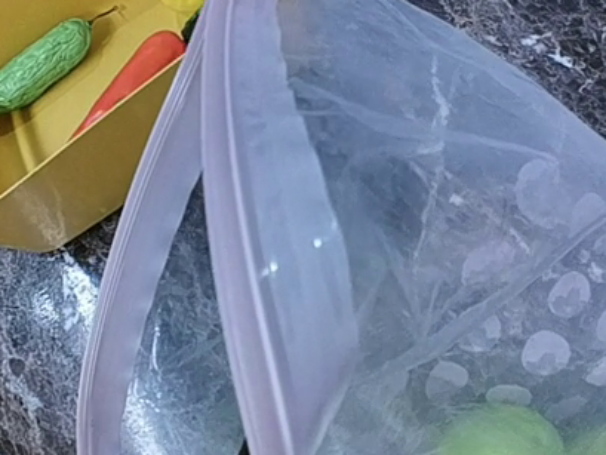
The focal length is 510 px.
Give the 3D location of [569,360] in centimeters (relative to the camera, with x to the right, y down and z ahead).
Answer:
(17.9, 9.1, 30.2)

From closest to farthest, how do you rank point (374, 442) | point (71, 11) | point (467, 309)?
point (374, 442) → point (467, 309) → point (71, 11)

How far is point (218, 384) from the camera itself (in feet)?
1.04

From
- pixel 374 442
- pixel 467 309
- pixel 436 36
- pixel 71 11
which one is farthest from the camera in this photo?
pixel 71 11

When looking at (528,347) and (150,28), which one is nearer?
(528,347)

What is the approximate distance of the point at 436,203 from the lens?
1.066 feet

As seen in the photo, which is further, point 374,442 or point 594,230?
point 594,230

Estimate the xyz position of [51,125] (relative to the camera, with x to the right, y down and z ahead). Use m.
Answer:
(-0.216, -0.085, 0.392)

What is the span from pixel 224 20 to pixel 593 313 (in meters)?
0.32

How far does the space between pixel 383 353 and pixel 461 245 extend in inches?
3.44

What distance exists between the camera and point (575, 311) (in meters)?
0.31

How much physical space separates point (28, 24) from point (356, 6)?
10.99 inches

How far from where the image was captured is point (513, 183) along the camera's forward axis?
1.082 feet

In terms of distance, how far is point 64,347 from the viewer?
0.35 metres

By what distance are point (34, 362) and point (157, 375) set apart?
0.11 metres

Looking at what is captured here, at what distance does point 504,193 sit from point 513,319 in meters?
0.09

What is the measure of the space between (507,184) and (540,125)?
0.05m

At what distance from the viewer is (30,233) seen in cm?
30.4

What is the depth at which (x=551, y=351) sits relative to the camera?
30.5 cm

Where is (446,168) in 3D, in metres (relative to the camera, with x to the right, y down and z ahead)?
(0.096, -0.038, 0.328)

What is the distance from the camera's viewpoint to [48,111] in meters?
0.40

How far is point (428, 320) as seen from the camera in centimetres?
31.1

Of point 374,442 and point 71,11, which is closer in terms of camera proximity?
point 374,442
